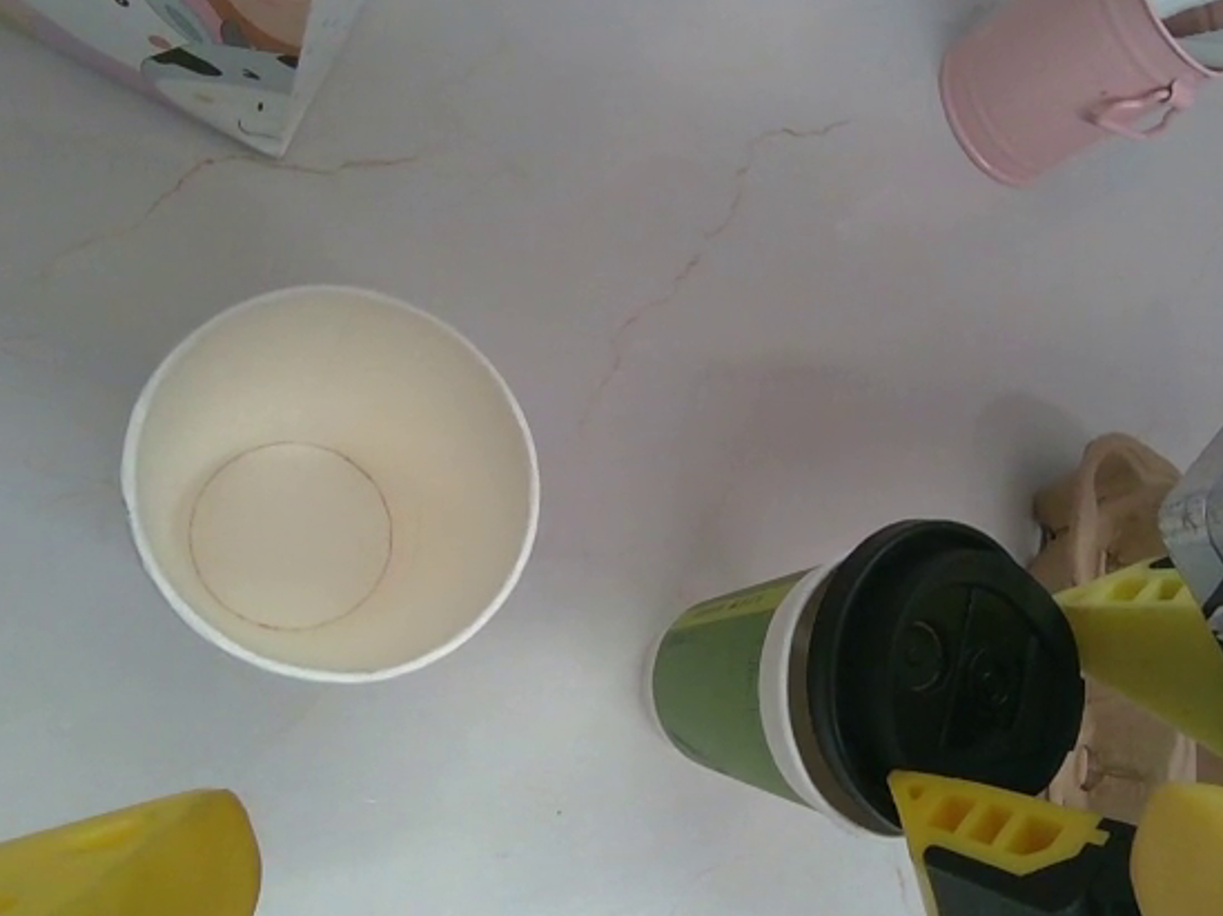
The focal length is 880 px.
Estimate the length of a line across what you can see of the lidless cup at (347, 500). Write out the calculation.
Actual span: about 8.6 cm
Edge pixels: (186, 339), (475, 629)
Apparent span = sqrt((475 - 186)^2 + (629 - 339)^2) = 409 px
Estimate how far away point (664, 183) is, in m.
0.382
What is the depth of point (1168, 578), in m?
0.239
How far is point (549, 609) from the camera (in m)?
0.325
